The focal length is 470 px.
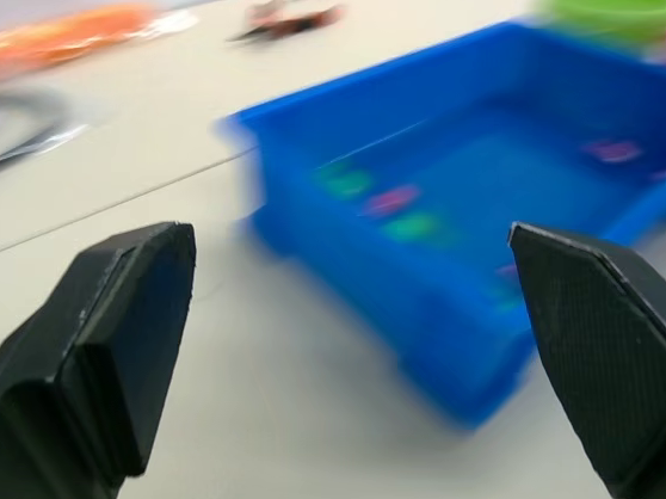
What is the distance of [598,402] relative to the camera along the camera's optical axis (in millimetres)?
71

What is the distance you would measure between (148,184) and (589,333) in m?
0.322

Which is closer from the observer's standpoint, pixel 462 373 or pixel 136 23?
pixel 462 373

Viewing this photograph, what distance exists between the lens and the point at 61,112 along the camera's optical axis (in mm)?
423

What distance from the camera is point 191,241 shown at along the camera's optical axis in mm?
97

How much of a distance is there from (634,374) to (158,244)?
72mm

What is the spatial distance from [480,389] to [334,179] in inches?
6.70

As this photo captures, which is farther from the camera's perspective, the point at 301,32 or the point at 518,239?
the point at 301,32

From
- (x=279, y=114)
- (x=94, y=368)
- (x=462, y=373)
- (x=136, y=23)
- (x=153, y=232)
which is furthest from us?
(x=136, y=23)

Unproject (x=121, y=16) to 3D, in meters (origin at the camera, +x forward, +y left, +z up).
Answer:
(0.542, 0.251, 0.276)

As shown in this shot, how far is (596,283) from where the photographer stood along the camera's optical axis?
2.79 inches

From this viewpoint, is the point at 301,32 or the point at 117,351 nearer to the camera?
the point at 117,351

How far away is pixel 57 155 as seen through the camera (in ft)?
1.201

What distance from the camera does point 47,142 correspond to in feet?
1.251

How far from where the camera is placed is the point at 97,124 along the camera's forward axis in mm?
408

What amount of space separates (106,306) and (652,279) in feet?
0.249

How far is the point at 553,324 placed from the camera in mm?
83

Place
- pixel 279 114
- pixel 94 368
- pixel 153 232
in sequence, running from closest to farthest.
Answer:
pixel 94 368, pixel 153 232, pixel 279 114

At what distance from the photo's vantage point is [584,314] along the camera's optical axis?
0.242 ft

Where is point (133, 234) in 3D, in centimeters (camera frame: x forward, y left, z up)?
(7.7, 3.4, 0.2)

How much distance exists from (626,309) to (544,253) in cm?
2.3

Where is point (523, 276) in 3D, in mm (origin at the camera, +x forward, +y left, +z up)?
(95, -38, -5)
